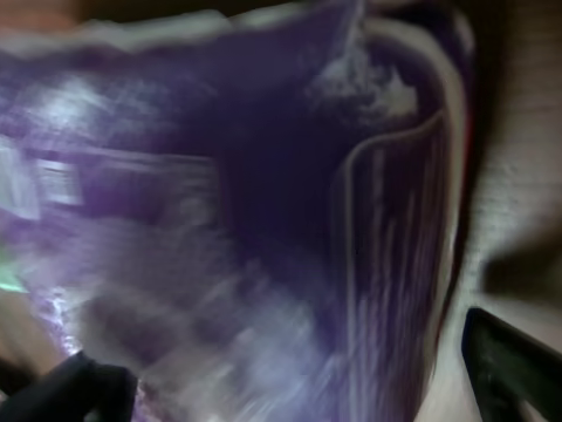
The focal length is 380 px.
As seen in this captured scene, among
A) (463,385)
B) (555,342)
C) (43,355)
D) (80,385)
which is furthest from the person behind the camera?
(43,355)

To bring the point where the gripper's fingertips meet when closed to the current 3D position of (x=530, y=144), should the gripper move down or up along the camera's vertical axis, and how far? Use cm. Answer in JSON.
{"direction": "up", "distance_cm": 4.8}

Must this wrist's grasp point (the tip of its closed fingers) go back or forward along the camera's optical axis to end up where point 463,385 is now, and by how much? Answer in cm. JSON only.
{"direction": "forward", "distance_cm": 2.1}

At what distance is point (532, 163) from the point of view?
7.7 cm

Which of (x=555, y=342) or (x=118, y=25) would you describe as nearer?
(x=555, y=342)

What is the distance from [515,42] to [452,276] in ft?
0.188

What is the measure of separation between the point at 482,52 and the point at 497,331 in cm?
5.7

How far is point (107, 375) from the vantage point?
8.1cm

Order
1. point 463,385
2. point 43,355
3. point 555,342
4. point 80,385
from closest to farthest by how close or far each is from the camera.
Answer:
point 80,385
point 555,342
point 463,385
point 43,355

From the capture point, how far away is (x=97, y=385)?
0.078 metres

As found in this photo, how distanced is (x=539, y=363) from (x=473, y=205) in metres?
0.036

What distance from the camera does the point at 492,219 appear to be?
3.43 inches

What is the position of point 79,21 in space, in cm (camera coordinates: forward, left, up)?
(13.0, 6.9, 6.5)

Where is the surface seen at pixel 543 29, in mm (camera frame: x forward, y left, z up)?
(66, -47, 32)

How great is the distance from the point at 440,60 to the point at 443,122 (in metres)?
0.012

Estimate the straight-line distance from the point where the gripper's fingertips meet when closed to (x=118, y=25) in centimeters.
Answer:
11.0

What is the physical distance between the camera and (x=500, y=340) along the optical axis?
0.253 feet

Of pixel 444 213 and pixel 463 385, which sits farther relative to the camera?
pixel 463 385

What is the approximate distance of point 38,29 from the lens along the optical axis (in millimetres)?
145

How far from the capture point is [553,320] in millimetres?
91

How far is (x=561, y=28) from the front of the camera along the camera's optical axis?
65mm

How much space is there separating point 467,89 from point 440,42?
1.1 cm

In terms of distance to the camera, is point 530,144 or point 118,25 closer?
point 530,144

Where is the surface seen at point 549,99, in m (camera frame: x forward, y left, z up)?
(0.071, -0.051, 0.021)

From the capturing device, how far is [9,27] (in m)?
0.154

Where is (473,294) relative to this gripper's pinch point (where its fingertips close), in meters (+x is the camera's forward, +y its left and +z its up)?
(0.004, -0.049, 0.012)

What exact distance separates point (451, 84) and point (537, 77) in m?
0.015
